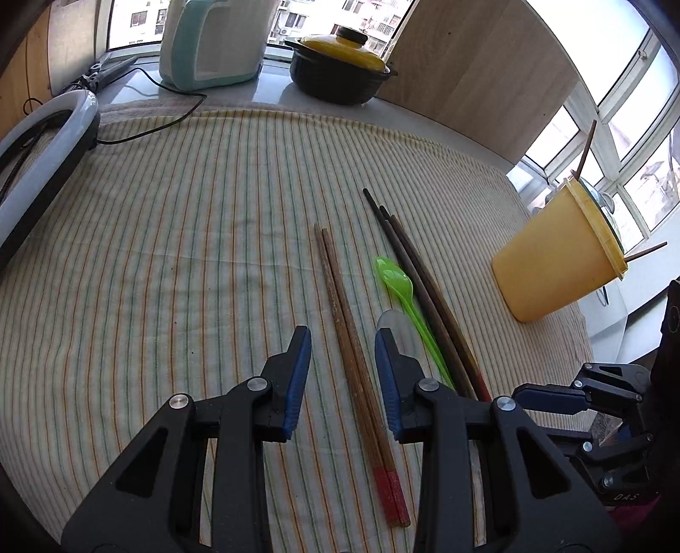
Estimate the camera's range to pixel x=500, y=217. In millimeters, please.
I'd estimate 355mm.

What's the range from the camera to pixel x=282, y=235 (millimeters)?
184mm.

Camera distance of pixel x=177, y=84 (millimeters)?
The camera is 214mm from pixel x=177, y=84.

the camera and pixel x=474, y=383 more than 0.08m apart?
yes

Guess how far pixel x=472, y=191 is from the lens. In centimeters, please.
Maybe 35.7cm.

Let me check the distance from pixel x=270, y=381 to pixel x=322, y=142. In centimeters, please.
It comes to 25.8cm.

